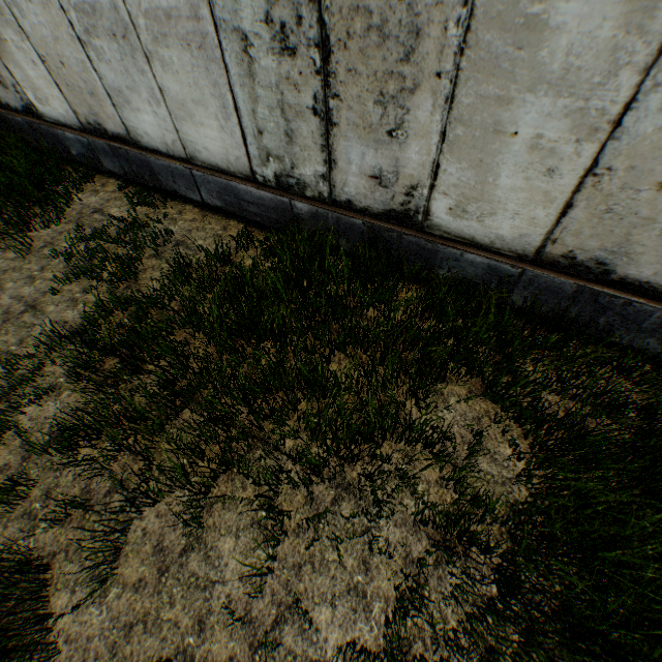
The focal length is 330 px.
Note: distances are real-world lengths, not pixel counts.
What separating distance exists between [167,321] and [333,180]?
2684 mm

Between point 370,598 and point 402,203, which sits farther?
point 402,203

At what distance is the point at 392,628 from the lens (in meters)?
2.41

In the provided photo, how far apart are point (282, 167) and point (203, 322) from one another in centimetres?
221

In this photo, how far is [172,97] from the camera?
4.26 metres

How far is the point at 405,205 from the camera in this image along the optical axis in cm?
377

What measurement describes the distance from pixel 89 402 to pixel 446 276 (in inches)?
178

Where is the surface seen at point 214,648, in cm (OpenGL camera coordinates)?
(-91, -249, -260)

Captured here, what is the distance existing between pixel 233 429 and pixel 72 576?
176 cm

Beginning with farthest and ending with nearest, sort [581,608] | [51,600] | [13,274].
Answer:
[13,274] → [51,600] → [581,608]

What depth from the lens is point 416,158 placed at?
10.9 ft

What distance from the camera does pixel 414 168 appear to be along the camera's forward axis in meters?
3.40

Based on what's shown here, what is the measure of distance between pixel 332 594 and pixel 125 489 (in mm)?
2095

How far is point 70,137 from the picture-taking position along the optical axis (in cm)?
607

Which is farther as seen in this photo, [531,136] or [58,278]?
[58,278]

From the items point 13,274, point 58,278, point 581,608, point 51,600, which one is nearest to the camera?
point 581,608

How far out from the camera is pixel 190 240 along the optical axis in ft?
16.1

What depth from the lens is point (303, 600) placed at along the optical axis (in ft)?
8.98

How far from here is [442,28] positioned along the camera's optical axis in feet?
8.15

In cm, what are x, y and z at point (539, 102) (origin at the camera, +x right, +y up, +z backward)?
(160, 175, -253)

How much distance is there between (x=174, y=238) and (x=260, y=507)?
14.5ft

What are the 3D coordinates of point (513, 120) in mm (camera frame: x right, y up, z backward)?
(1487, 1714, -2695)

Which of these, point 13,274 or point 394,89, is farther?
point 13,274
